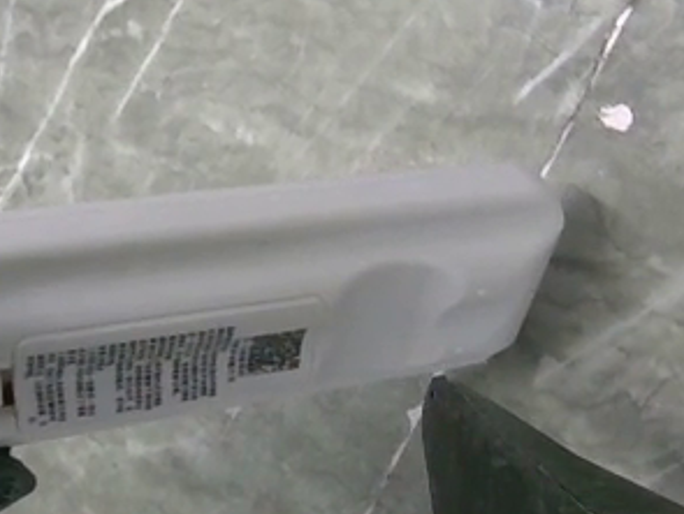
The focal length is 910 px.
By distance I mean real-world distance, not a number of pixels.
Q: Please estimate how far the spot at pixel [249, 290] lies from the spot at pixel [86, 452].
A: ~18.9 centimeters
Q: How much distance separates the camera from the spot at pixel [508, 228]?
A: ~17.8 centimeters
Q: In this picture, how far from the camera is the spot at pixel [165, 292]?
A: ~14.8 centimeters
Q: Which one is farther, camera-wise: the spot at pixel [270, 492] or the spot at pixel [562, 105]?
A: The spot at pixel [270, 492]
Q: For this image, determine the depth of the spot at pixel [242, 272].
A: ~15.3 centimeters
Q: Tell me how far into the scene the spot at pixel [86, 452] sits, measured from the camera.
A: ~31.6 centimeters
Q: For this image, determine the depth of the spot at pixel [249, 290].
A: ~15.5 centimeters
